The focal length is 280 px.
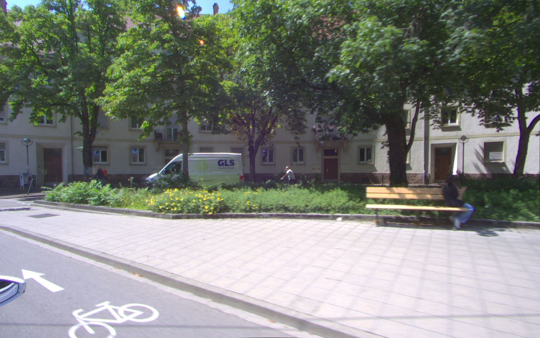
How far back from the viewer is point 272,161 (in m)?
27.8

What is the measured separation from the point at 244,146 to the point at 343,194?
20.0 metres

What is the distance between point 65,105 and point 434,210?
23234 mm

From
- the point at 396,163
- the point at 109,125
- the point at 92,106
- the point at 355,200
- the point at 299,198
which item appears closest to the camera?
the point at 355,200

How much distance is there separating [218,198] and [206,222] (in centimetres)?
102

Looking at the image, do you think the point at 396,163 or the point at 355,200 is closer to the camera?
the point at 355,200

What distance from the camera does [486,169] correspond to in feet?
72.6

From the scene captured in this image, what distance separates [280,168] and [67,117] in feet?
58.1

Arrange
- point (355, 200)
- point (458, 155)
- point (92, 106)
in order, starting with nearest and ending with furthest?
point (355, 200)
point (92, 106)
point (458, 155)

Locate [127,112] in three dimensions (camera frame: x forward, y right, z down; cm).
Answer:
(1054, -546, -226)

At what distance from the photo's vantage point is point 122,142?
2502 centimetres

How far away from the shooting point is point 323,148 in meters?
26.7

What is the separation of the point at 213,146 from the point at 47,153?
13859mm

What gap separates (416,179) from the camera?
24.4 meters

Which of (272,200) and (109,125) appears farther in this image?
(109,125)

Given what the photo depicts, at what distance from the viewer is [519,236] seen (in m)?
5.35

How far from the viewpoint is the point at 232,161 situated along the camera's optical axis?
16.3 metres

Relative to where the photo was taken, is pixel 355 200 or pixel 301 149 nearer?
pixel 355 200

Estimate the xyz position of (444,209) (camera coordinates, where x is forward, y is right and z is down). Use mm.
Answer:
(5882, 3717, 712)

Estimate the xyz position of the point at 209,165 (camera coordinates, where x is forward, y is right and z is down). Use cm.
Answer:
(1610, -352, -49)

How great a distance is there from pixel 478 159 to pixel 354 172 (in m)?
9.76

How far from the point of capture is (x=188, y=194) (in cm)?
847

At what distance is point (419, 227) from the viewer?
6.26 meters
